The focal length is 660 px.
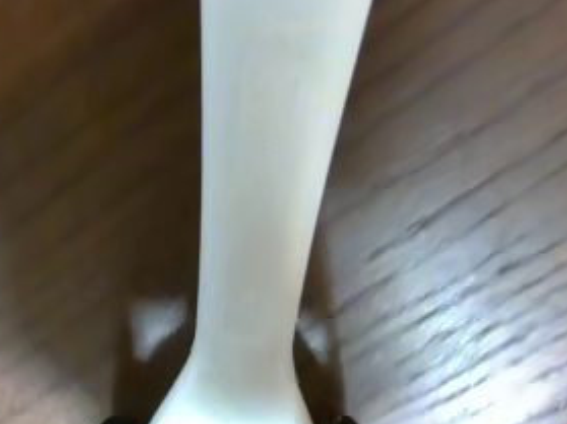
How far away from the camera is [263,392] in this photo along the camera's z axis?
0.084m

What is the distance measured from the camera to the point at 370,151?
0.255ft

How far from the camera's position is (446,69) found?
0.074 m

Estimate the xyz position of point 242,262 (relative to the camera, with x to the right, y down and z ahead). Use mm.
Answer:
(-5, 6, 78)

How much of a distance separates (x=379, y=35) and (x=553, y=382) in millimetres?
55

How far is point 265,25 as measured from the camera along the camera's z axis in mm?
66

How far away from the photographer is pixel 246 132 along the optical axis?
71mm

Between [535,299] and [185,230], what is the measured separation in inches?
1.80

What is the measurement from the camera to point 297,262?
0.260 feet

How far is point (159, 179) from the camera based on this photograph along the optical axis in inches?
3.08

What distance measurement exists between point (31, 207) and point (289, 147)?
0.109 ft

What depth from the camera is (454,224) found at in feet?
0.270

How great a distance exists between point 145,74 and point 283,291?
0.099 feet

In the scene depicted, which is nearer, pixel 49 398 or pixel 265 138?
pixel 265 138

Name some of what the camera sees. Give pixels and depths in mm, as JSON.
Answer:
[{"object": "white fork", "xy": [281, 108], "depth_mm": 70}]

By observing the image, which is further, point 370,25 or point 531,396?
point 531,396

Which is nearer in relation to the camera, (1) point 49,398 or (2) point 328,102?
(2) point 328,102

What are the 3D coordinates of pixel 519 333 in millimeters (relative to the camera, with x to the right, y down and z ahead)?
(31, 16, 90)
